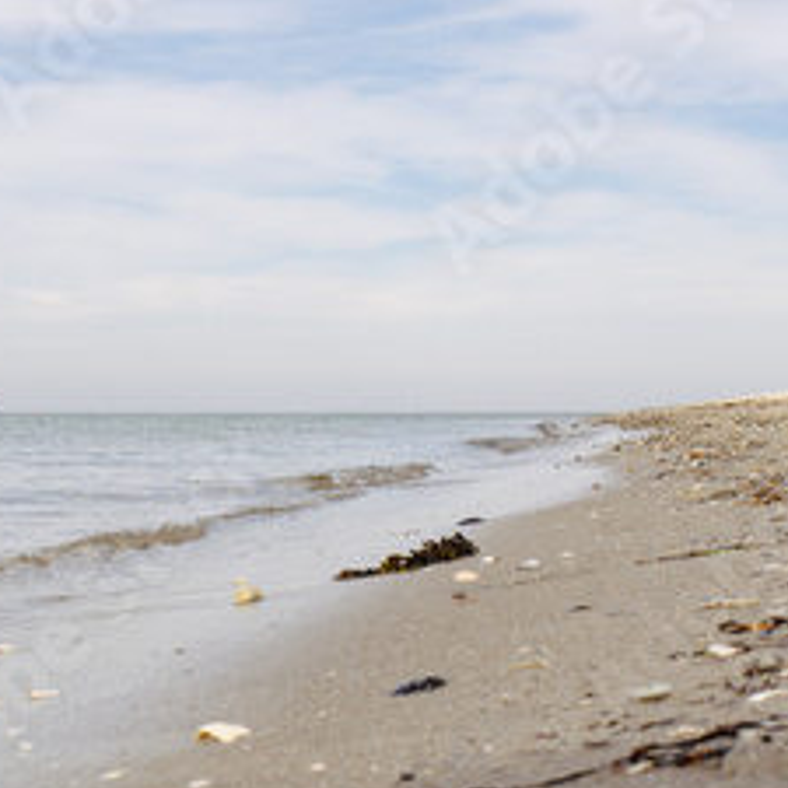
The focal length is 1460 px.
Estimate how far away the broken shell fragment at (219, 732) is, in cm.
115.0
